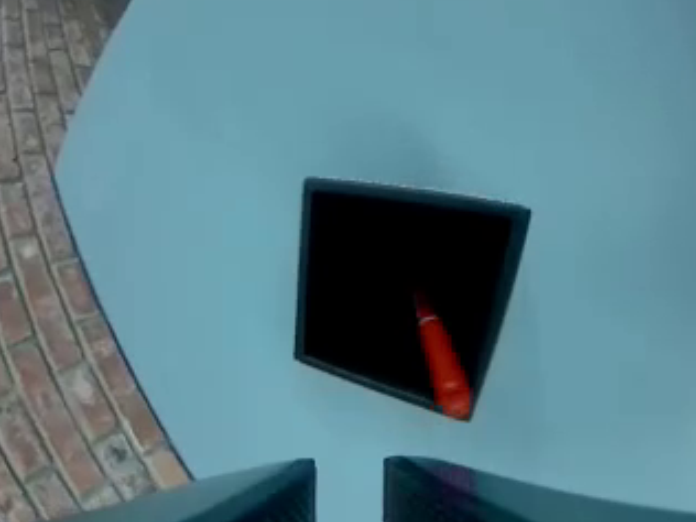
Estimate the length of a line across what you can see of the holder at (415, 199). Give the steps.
True span: about 7.6 cm
Edge pixels: (297, 271), (504, 315)
Apparent span = sqrt((504 - 297)^2 + (315 - 271)^2) = 212 px
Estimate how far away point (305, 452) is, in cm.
32.5
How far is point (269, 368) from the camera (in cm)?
31.7
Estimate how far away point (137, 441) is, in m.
0.443
